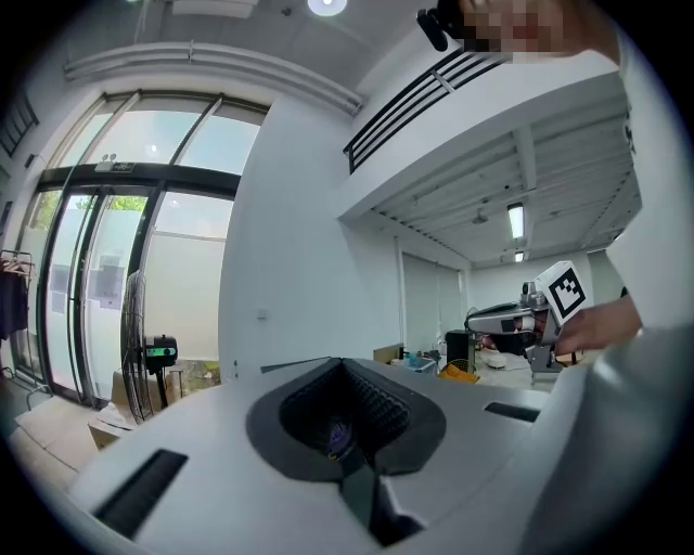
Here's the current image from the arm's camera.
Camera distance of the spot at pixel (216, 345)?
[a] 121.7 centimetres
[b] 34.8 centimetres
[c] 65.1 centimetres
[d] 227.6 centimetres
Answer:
a
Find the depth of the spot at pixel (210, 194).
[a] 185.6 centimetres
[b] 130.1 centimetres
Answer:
b
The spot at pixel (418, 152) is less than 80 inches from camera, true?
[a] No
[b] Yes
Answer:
b
